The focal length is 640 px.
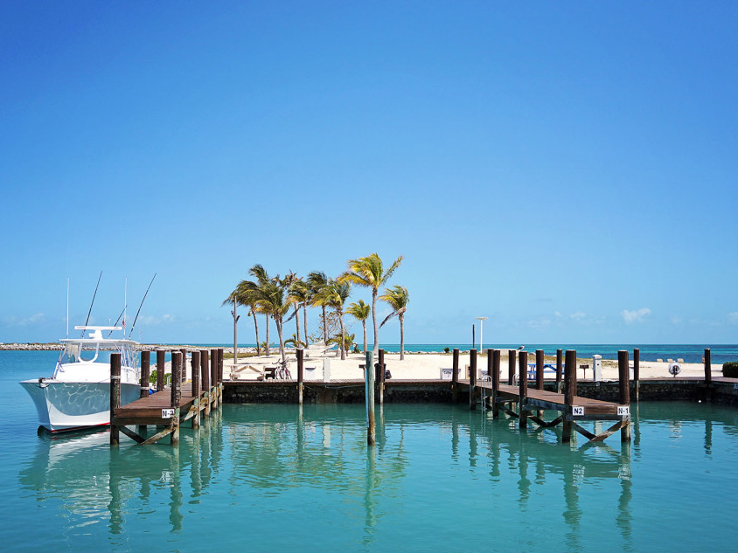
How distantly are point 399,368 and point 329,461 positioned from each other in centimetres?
2409

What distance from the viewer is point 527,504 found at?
14412 millimetres

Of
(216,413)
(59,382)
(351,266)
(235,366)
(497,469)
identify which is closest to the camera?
(497,469)

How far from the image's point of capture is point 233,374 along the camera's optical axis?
34.3 m

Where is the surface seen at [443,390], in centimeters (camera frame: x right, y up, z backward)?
(374, -574, -3192)

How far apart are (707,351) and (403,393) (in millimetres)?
15838

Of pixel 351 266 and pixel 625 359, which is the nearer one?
pixel 625 359

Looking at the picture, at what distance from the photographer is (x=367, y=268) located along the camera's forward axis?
45.9 meters

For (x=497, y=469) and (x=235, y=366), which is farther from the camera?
(x=235, y=366)

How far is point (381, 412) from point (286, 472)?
38.8 feet

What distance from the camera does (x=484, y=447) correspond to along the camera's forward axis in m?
21.2

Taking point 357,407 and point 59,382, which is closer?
point 59,382

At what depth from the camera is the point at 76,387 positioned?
868 inches

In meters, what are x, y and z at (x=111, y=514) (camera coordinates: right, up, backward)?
(-5.43, -5.04, -13.39)

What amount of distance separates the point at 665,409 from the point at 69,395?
1038 inches

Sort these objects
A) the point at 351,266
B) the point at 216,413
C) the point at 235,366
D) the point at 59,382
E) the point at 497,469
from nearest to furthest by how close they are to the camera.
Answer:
the point at 497,469 < the point at 59,382 < the point at 216,413 < the point at 235,366 < the point at 351,266

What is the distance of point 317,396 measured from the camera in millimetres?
31651

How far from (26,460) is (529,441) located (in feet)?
52.7

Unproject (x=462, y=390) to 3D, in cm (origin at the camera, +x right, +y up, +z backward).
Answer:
(461, -558, -3130)

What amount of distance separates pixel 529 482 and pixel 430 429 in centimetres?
844

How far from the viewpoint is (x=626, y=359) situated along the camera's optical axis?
2095 cm

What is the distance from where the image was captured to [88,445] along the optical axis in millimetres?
20783

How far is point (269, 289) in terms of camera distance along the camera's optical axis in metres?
52.2
